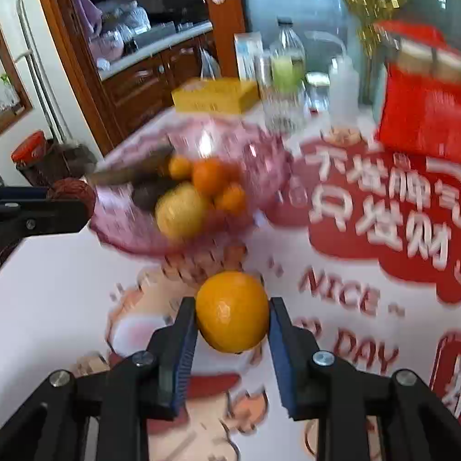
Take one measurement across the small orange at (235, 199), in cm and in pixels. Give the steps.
Physical size ~ 3.4 cm
Endpoints: (224, 211), (244, 190)
Apparent size = sqrt((244 - 224)**2 + (211 - 190)**2) = 29 px
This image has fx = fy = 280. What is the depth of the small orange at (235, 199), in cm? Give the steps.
Depth = focal length * physical size / apparent size = 280 * 3.4 / 29 = 32.8 cm
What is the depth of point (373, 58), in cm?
47.8
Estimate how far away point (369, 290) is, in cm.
27.9
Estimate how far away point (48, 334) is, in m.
0.294
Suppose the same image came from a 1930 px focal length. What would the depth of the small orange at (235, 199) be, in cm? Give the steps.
Depth = focal length * physical size / apparent size = 1930 * 3.4 / 29 = 226.3 cm
